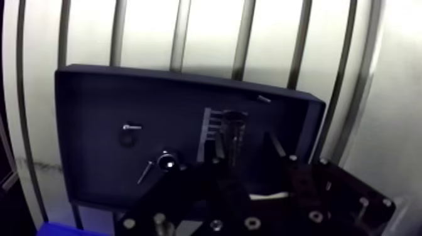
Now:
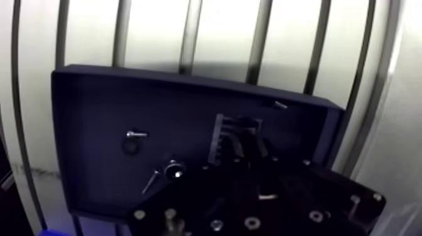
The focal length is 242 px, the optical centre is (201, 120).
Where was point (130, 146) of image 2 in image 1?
[126, 138]
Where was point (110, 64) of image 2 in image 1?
[107, 64]
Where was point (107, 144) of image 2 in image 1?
[105, 137]
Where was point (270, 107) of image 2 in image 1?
[255, 101]
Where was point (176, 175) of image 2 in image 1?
[169, 165]
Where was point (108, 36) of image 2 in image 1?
[106, 39]
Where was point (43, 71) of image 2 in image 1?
[46, 72]
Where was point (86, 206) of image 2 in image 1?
[85, 196]
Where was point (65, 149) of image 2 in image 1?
[67, 142]
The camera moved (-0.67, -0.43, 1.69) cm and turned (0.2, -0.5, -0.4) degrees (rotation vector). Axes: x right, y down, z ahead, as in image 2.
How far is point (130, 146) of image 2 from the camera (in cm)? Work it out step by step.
Match in image 1: (126, 138)
Lens distortion: small
With the camera's turn undone = (126, 138) rotated by (-0.2, 0.5, 0.4) degrees = (128, 138)
Disparity in y = 138 - 146 = -8 px, too small to triangulate
Depth ~ 18.2 cm
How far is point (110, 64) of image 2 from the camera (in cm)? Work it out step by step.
Match in image 1: (107, 64)
Lens distortion: too large to triangulate
Depth ~ 16.5 cm
